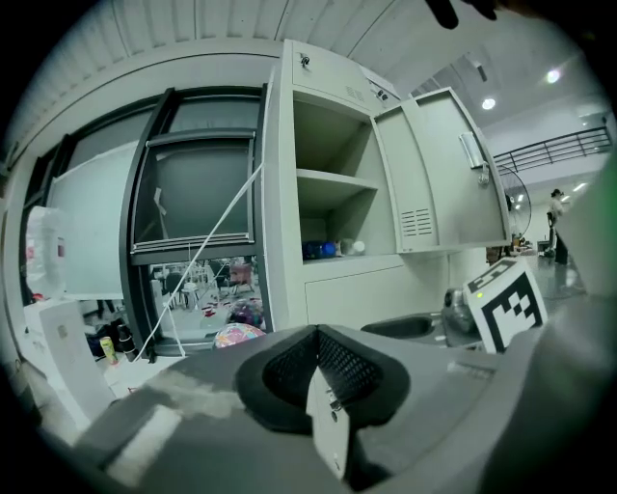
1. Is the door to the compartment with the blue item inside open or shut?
It is swung open.
2. Please tell me whether point (x=362, y=236) or point (x=342, y=294) is farther from the camera.
point (x=362, y=236)
3. Which lies at the greater depth: point (x=188, y=189) or the shelf seen at (x=333, y=179)?
point (x=188, y=189)
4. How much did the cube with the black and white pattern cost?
Can't tell from the photo.
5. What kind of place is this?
It looks like a large indoor space with bright ceiling lights, windows and a metal locker or cabinet.
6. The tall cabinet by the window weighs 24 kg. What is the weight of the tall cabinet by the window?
24 kg
